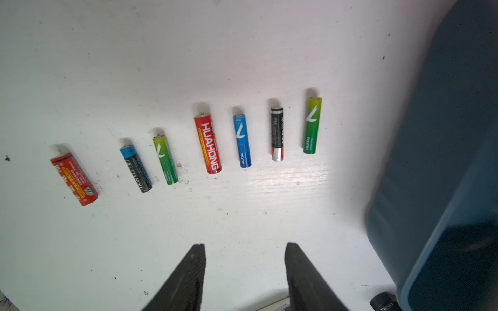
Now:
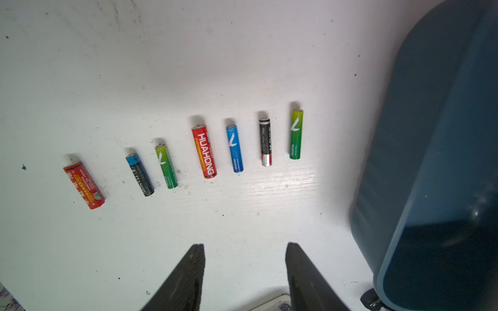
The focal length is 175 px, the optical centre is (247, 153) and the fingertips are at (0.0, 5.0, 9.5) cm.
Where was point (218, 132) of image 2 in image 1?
[224, 122]
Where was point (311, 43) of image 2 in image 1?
[335, 19]
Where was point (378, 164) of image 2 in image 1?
[404, 160]
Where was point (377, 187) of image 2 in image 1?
[401, 185]
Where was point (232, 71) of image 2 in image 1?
[241, 52]
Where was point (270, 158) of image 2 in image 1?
[281, 152]
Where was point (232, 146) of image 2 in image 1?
[239, 137]
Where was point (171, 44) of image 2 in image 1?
[171, 18]
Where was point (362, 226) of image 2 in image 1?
[381, 227]
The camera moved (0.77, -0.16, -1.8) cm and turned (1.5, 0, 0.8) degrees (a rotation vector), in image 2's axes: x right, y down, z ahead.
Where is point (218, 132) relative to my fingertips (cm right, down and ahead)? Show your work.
In image 1: (224, 122)
Lens distortion: small
Without the rotation = (224, 122) rotated by (-1.5, 0, -0.8) degrees = (224, 127)
Shift in x = 224 - 218 = 6 px, too small to triangulate
Estimated depth: about 16.6 cm
Right of the camera = (x - centre x) * depth / focal length = (218 - 247) * 16.6 / 175 = -2.8 cm
Down from the camera = (y - centre y) * depth / focal length = (132 - 153) * 16.6 / 175 = -2.0 cm
Offset = (right, down, depth) - fingertips = (-2.8, -2.0, 16.6) - (0.0, 5.0, 9.5) = (-2.8, -7.0, 7.1) cm
Between the fingers? no
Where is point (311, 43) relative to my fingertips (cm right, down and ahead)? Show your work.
In image 1: (335, 19)
Lens distortion: small
Without the rotation = (335, 19) rotated by (-1.5, 0, -0.8) degrees = (331, 25)
Shift in x = 331 - 311 = 20 px
Pixels from centre = 331 - 247 = 84 px
Depth = (focal length * move right - pixels from centre * move ahead) / shift = (175 * 0.77 - 84 * (-1.8)) / 20 = (134.75 - (-151.2)) / 20 = 285.95 / 20 = 14.3 cm
Right of the camera: about 5.3 cm
Down from the camera: about -8.4 cm
Offset = (right, down, depth) - fingertips = (5.3, -8.4, 14.3) - (0.0, 5.0, 9.5) = (5.3, -13.4, 4.8) cm
Between the fingers? no
